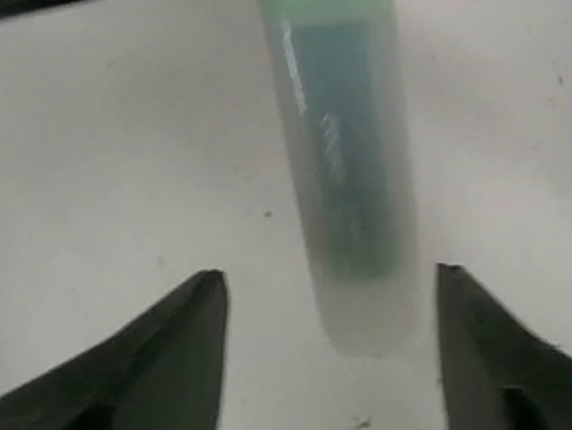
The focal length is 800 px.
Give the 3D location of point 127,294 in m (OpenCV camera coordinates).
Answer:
(-0.067, 0.034, 0.350)

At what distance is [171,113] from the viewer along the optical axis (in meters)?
0.344

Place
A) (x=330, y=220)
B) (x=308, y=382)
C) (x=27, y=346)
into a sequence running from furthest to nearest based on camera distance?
(x=27, y=346) > (x=308, y=382) > (x=330, y=220)

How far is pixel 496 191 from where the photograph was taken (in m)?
0.266

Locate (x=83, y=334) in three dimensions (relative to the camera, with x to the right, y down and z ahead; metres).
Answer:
(-0.089, 0.052, 0.362)

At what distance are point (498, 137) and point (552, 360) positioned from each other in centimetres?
18.2

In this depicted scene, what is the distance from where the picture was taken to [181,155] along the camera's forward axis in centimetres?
34.0

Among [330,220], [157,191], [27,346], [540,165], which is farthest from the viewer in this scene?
[27,346]

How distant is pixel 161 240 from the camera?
1.123ft

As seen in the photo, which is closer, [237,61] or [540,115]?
[540,115]

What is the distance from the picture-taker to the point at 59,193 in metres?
0.376

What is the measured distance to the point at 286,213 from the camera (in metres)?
0.311

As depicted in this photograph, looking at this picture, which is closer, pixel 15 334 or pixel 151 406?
pixel 151 406

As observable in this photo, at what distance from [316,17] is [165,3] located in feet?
0.765

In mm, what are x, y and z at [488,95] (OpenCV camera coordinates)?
(70, -42, 270)

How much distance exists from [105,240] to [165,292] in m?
0.041

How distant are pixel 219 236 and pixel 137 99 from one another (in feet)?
0.250

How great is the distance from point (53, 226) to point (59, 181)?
21 millimetres

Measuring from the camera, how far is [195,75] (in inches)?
13.33

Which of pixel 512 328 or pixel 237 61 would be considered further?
pixel 237 61

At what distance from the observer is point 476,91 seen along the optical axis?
0.272 meters

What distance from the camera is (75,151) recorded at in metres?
0.372

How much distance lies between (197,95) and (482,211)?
0.441 ft
